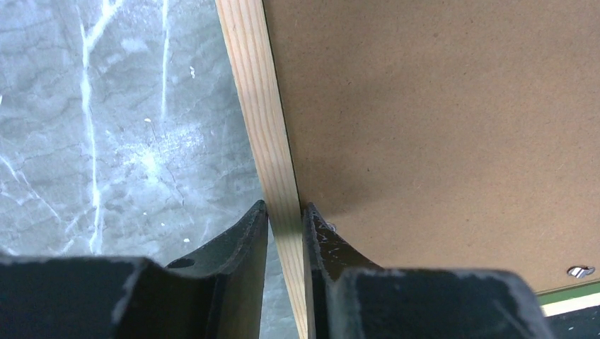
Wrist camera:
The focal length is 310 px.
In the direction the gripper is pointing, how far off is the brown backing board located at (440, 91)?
33 millimetres.

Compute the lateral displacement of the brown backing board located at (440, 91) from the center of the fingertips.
69 millimetres right.

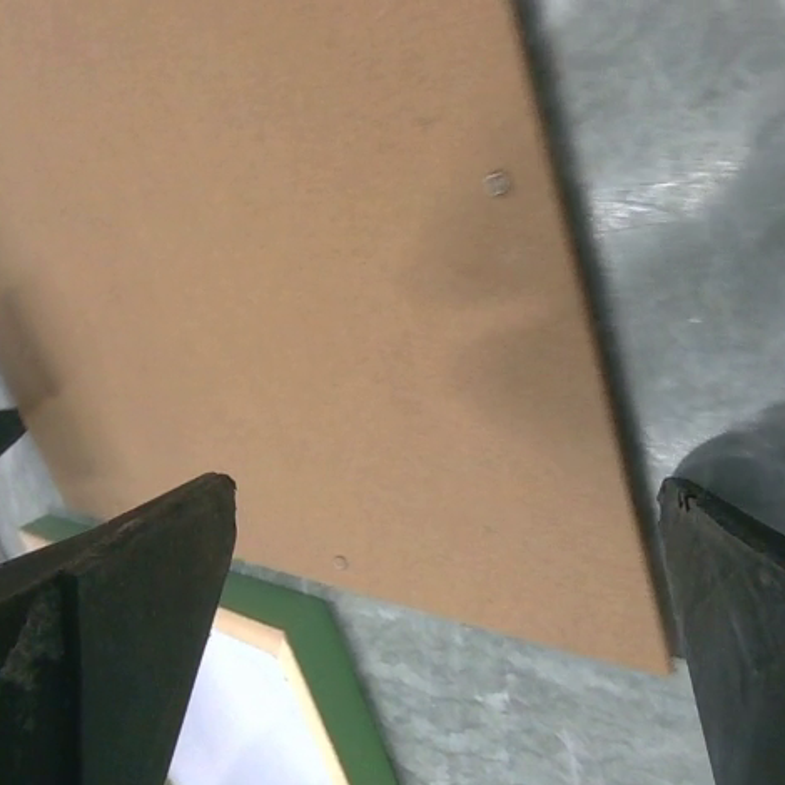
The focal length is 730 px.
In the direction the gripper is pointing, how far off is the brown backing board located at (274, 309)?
76 millimetres.

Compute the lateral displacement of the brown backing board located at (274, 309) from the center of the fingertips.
53 millimetres left.

